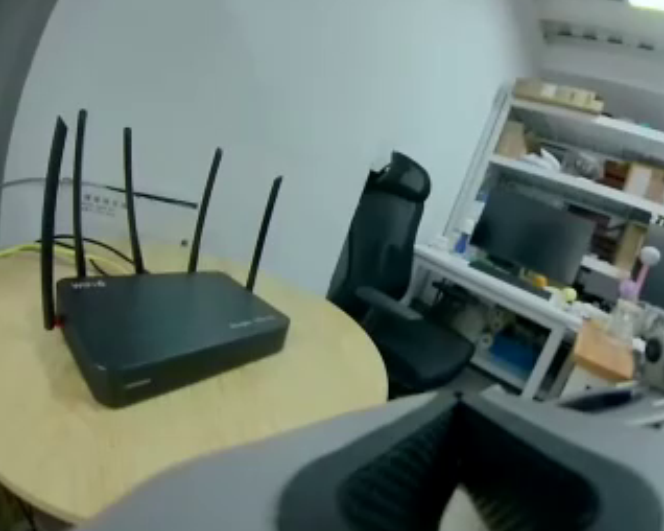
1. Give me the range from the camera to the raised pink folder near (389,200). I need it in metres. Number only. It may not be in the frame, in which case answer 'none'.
none
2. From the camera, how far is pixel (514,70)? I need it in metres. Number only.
1.63
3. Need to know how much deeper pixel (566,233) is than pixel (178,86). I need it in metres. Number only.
0.62
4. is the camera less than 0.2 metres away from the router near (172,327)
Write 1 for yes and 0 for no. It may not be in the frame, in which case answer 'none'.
0
